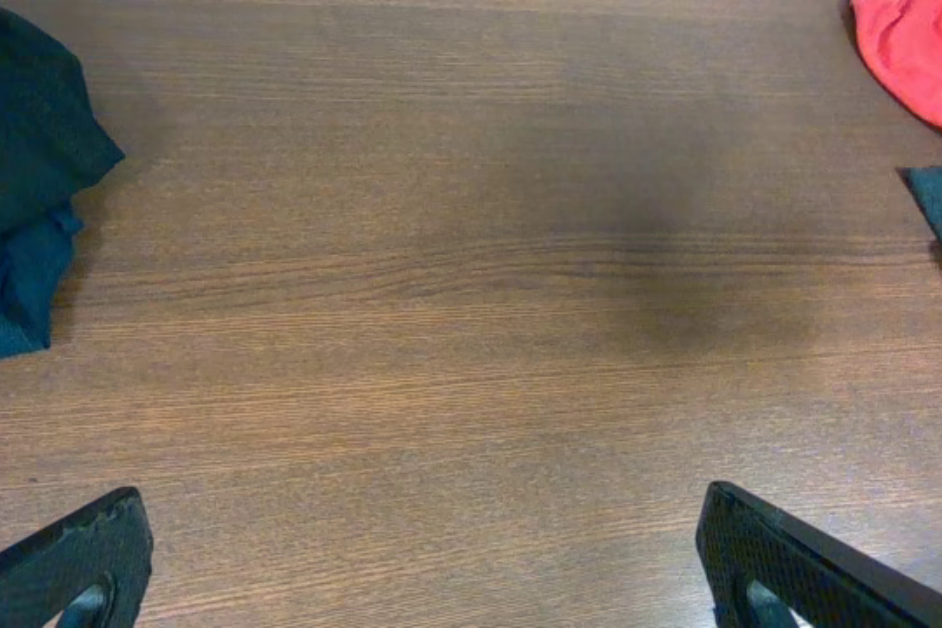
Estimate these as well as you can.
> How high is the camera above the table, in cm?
approx. 34.6cm
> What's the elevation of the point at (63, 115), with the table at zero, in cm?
approx. 2.7cm
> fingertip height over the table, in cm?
approx. 24.6cm
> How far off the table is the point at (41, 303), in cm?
approx. 1.7cm
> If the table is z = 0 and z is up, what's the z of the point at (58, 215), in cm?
approx. 1.8cm
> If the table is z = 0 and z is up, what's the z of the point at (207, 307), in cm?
approx. 0.0cm
